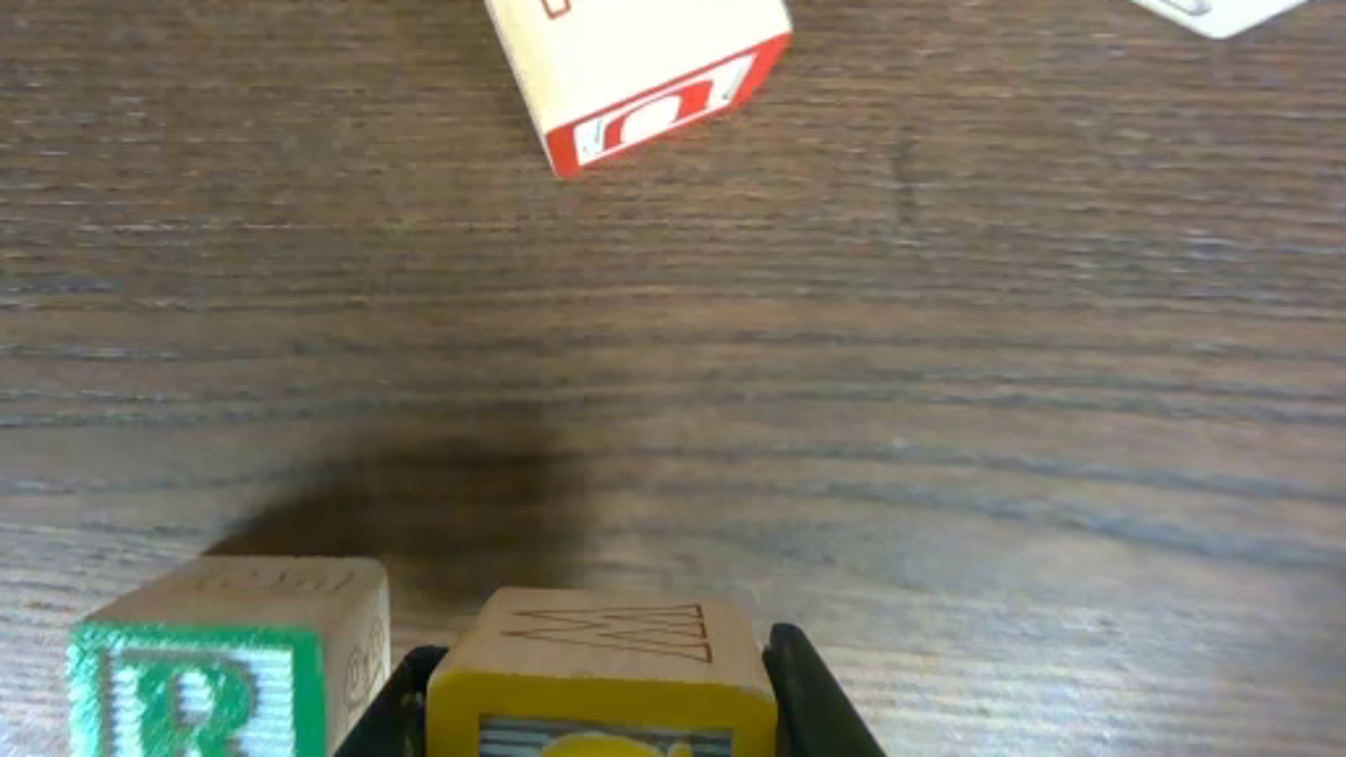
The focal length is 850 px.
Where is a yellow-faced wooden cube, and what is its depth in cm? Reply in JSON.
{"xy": [598, 690], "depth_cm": 7.8}
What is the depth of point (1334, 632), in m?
0.127
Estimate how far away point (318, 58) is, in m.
0.127
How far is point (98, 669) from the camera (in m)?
0.100
